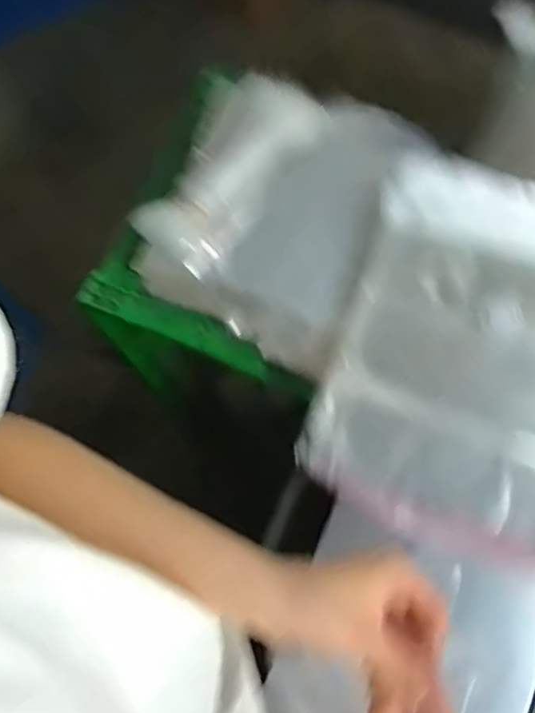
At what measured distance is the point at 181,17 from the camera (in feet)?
6.87

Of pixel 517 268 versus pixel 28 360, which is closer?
pixel 517 268

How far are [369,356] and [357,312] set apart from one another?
0.05 metres

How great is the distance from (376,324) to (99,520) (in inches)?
15.38

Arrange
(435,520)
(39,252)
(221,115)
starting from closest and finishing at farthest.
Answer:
(435,520), (221,115), (39,252)

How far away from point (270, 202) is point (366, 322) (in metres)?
0.24

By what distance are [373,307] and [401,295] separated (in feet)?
0.11

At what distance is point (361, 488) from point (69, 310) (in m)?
0.98

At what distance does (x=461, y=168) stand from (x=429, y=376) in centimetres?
22.7

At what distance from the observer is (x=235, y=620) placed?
0.39 m

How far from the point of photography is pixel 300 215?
0.87 metres

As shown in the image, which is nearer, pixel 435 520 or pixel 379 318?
pixel 435 520

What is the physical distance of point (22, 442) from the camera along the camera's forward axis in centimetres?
37.2

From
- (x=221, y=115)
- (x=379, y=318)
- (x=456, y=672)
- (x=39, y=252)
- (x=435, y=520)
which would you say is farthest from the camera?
(x=39, y=252)

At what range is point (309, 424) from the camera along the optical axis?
647 millimetres

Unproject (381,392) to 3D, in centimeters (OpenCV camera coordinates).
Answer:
(11.9, 3.8, 65.0)

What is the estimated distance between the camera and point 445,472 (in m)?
0.62

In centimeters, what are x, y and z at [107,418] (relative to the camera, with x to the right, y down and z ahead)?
(-36.6, 14.5, 147.7)

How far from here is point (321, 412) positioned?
64.9cm

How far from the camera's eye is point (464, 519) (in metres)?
0.60

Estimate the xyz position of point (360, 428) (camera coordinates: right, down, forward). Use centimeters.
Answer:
(9.6, 7.4, 64.2)

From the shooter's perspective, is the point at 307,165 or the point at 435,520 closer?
the point at 435,520

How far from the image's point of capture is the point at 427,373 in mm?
650
